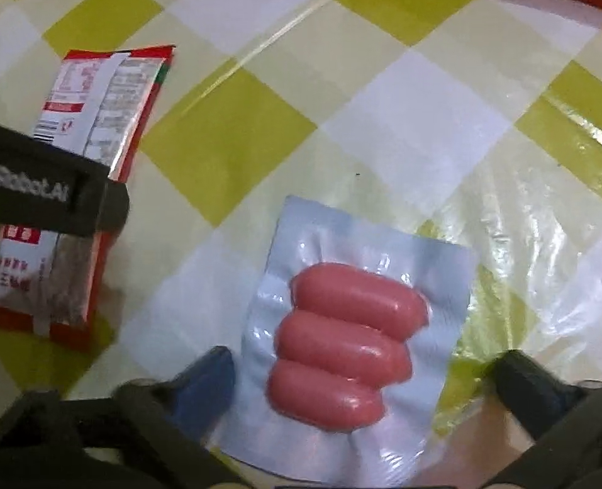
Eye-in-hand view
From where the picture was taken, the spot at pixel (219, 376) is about 12.0 cm away.
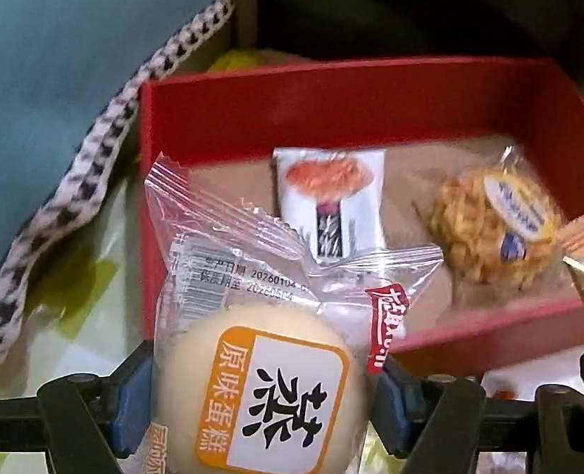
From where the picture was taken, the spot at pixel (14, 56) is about 20.7 cm away.
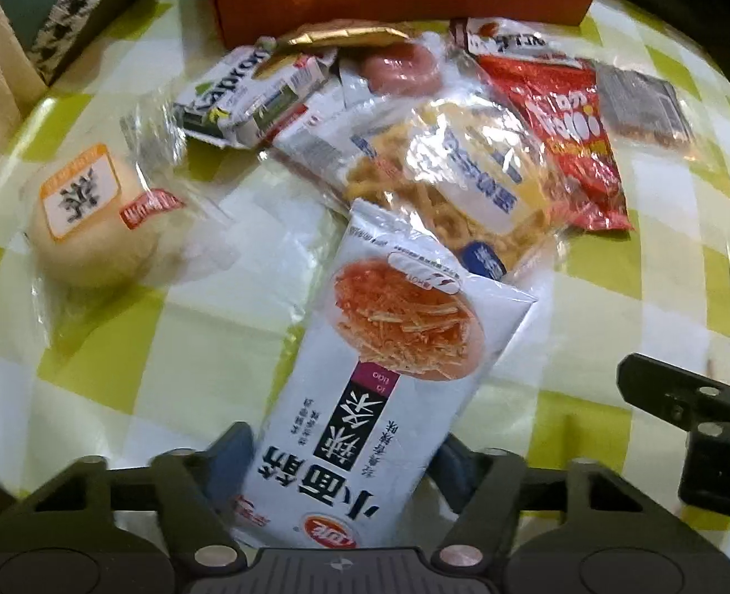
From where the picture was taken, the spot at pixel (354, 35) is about 18.6 cm away.
